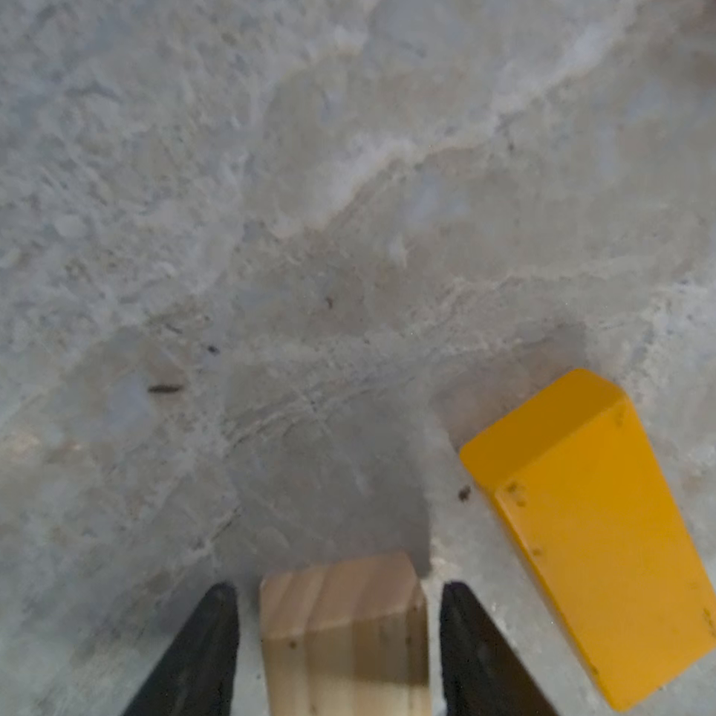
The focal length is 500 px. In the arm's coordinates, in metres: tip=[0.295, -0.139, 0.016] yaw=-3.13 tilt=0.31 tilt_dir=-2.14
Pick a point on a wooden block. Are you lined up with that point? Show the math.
Wooden block: at (344, 616)
Going straight down, the gripper lands at: (341, 601)
Offset right in the image ≈ -0.002 m
Offset up in the image ≈ 0.007 m, ignoring height (the point only appears below the landing spot because of the viewpoint)
Image right, in the arm's axes = (cos(yaw), sin(yaw)) = (cos(-3.13), sin(-3.13)) = (-1.000, -0.012)
Image up, in the arm's axes = (-sin(yaw), cos(yaw)) = (0.012, -1.000)
Move = offset right * image right + offset up * image up = -0.002 * (-1.000, -0.012) + 0.007 * (0.012, -1.000) = (0.002, -0.007) m
New position = tip + move = (0.295, -0.139) + (0.002, -0.007) = (0.297, -0.146) m
Distance to move = sqrt(0.002^2 + (-0.007)^2) = 0.007 m
Lined up (within 0.02 m)? 0.007 < 0.02, so yes
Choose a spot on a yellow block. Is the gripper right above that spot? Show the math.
Yellow block: at (561, 464)
Going straight down, the gripper lands at: (341, 601)
Offset right in the image ≈ 0.035 m
Offset up in the image ≈ 0.029 m
Image right, in the arm's axes = (cos(yaw), sin(yaw)) = (cos(-3.13), sin(-3.13)) = (-1.000, -0.012)
Image up, in the arm's axes = (-sin(yaw), cos(yaw)) = (0.012, -1.000)
Move = offset right * image right + offset up * image up = 0.035 * (-1.000, -0.012) + 0.029 * (0.012, -1.000) = (-0.035, -0.029) m
New position = tip + move = (0.295, -0.139) + (-0.035, -0.029) = (0.260, -0.168) m
Distance to move = sqrt((-0.035)^2 + (-0.029)^2) = 0.045 m
Lined up (within 0.02 m)? 0.045 >= 0.02, so no
